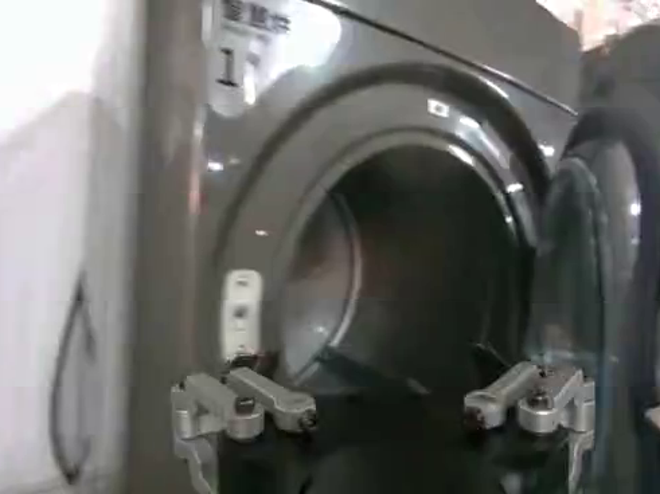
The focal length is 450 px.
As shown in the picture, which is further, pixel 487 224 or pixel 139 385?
pixel 487 224

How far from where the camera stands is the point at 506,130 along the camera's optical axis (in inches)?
23.25

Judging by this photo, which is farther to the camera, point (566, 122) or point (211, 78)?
point (566, 122)

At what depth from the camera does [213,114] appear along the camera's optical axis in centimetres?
39.1

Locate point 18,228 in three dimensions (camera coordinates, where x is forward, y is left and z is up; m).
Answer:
(0.945, 0.635, 0.037)

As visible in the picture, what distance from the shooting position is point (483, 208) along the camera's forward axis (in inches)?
25.46

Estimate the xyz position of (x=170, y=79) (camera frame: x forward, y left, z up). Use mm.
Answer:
(386, 135, 142)

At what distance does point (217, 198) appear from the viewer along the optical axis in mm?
397

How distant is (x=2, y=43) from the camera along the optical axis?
0.93m

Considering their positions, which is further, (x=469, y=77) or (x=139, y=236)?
(x=469, y=77)

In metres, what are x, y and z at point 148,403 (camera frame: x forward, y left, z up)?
(0.385, 0.154, -0.133)

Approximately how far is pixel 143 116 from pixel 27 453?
0.89 meters

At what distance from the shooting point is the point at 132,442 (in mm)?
383

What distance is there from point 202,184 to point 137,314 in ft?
0.41

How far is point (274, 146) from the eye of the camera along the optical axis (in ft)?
1.39

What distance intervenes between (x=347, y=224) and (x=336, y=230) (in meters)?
0.03

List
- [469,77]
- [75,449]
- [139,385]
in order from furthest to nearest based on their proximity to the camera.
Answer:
1. [75,449]
2. [469,77]
3. [139,385]

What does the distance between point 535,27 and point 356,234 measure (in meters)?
0.69

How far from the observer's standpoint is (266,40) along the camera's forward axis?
411mm

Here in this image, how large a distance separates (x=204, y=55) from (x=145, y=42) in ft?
0.17

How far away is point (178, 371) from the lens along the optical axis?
38.7 centimetres

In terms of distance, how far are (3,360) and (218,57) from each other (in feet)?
2.86

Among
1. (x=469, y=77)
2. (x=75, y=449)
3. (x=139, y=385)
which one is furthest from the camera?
(x=75, y=449)
